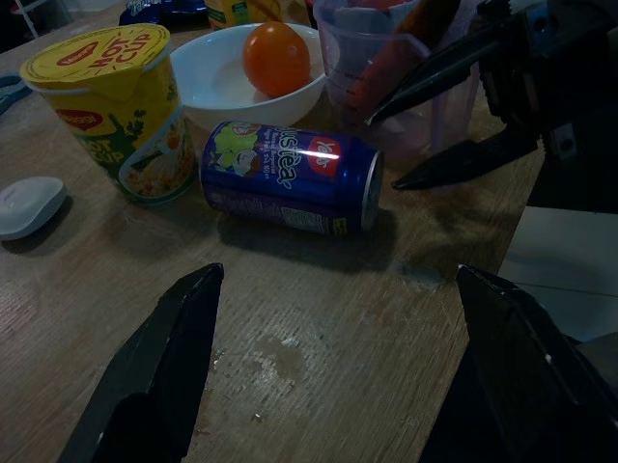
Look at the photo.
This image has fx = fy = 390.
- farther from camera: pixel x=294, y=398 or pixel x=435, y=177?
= pixel x=435, y=177
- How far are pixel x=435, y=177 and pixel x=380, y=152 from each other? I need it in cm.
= 3.7
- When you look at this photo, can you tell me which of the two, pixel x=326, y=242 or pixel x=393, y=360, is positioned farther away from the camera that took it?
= pixel x=326, y=242
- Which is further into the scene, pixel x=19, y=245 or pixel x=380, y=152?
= pixel x=19, y=245
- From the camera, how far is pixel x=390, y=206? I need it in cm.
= 27.8
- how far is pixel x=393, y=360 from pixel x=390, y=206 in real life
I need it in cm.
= 11.4
